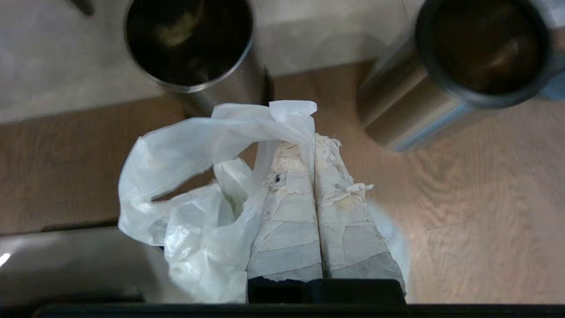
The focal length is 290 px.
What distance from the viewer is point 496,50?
47.2cm

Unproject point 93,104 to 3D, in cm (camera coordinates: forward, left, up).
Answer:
(70.4, 47.4, 13.9)

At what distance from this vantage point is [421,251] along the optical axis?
0.683 meters

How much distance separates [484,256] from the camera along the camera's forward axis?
0.684 metres

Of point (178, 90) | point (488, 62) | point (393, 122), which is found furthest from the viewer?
point (393, 122)

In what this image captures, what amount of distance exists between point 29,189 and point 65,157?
109mm

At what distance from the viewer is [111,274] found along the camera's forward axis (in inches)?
16.17

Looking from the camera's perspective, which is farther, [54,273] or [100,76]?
[100,76]

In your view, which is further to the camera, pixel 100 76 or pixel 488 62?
pixel 100 76

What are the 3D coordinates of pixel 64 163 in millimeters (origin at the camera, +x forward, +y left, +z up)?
(681, 530, -7)

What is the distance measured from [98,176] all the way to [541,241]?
1086mm

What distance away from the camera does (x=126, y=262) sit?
0.414 metres

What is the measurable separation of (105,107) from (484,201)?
0.969 meters

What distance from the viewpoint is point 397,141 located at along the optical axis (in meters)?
0.659

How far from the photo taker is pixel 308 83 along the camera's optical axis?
0.724 metres

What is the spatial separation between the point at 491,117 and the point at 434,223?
1.044ft

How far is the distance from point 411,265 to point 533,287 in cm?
29.6

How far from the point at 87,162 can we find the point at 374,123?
27.16 inches

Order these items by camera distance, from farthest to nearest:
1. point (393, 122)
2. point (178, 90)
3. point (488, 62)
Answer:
point (393, 122) > point (488, 62) > point (178, 90)

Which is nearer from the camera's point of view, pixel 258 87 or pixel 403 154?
pixel 258 87

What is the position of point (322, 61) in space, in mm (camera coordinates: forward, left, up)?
(733, -98, 254)

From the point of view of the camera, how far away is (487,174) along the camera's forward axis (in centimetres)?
71.1

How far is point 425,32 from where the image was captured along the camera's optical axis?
0.430 m
